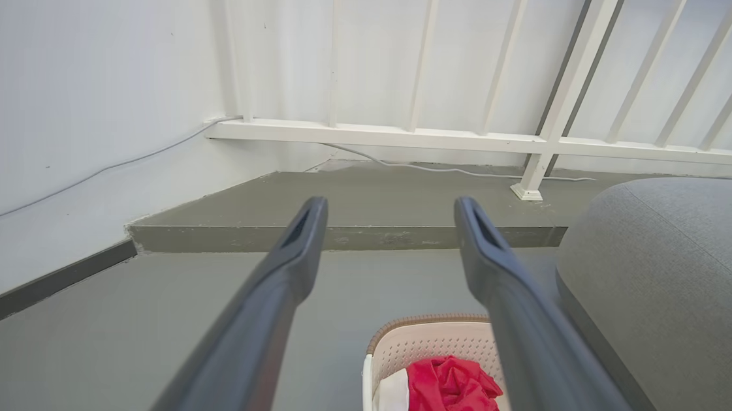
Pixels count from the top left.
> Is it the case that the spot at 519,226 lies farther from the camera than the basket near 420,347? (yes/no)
Yes
